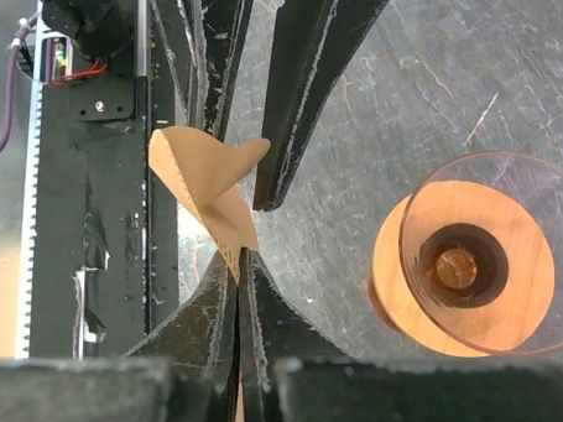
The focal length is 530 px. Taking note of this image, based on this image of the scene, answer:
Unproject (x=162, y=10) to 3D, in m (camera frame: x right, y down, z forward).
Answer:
(-0.039, -0.066, 0.172)

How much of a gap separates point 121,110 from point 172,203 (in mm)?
114

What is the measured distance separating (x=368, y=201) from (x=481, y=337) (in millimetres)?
200

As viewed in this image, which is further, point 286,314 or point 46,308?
point 46,308

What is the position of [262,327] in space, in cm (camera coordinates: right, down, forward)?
(-0.3, 2.0, 9.2)

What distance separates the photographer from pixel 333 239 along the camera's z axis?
1.710 feet

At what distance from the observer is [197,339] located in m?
0.09

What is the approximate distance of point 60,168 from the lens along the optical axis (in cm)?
53.9

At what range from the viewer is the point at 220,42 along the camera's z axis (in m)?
0.13

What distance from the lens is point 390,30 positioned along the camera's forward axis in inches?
22.67

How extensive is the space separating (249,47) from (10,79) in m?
0.27

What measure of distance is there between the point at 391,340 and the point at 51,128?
1.333ft

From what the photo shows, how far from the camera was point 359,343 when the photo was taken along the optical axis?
1.632ft

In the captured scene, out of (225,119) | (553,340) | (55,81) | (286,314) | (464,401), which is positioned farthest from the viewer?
(55,81)

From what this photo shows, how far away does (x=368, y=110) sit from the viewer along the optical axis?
553 millimetres

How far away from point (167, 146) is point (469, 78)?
1.650ft

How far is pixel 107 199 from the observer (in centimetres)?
53.1

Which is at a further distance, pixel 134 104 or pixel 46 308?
pixel 134 104

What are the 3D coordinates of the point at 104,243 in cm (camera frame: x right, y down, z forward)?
(-17.6, 3.2, 52.0)

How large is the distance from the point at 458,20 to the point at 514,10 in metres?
0.06

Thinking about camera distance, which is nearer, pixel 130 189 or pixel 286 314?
pixel 286 314

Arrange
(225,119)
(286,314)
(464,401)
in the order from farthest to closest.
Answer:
(225,119) > (286,314) > (464,401)

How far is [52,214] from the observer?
1.729 ft
